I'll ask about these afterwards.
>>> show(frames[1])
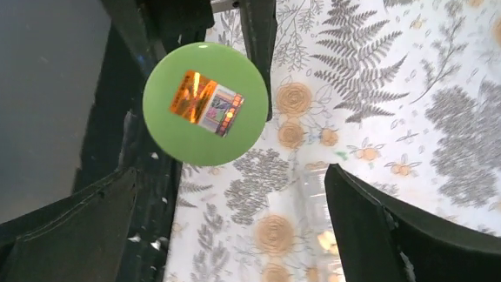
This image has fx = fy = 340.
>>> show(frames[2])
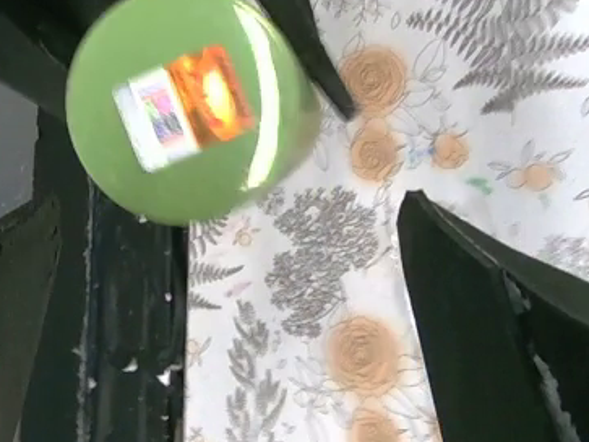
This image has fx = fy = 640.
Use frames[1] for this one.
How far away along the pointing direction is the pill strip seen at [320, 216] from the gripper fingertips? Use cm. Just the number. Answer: 7.4
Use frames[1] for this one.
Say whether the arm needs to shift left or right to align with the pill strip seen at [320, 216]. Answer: right
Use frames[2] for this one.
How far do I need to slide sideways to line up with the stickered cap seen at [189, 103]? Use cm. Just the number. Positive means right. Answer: -0.8
